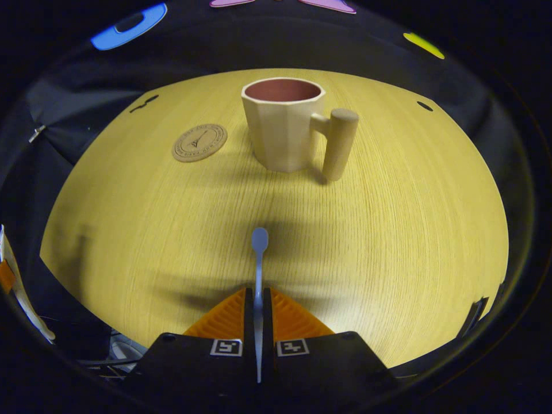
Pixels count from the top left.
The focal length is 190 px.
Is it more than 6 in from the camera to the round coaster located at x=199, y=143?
Yes.
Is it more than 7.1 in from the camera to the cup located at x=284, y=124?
No.
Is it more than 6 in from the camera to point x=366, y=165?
Yes.
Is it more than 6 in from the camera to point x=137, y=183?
Yes.
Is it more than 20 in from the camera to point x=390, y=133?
No.
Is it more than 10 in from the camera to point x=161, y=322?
No.
